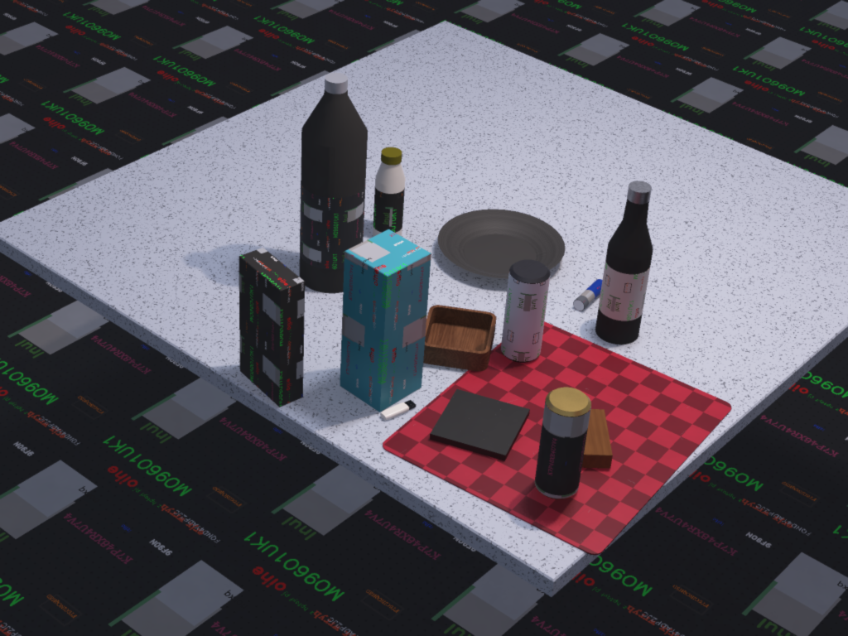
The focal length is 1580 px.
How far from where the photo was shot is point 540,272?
2.032 meters

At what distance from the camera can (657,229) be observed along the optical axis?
2.394 meters

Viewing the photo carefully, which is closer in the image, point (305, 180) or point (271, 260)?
point (271, 260)

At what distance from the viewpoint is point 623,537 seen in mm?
2940

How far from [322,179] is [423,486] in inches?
18.11

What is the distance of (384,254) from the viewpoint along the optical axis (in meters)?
1.913

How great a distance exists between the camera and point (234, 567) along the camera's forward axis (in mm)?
2815

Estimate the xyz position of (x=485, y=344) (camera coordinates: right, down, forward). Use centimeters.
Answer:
(8.3, 3.6, 211.9)

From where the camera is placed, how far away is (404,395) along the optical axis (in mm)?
2021

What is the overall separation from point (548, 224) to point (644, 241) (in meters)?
0.300

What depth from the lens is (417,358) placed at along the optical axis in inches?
78.98

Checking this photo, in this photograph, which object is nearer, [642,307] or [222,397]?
[642,307]

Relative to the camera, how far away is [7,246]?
89.20 inches

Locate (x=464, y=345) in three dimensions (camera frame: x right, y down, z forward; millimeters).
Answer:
(54, 37, 2115)

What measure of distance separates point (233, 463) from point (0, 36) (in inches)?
77.61

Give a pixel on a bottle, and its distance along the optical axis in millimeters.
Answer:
[626,271], 2078 millimeters

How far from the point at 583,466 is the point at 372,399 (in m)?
0.280

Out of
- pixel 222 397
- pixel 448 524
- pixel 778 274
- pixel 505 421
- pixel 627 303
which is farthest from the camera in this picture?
pixel 222 397
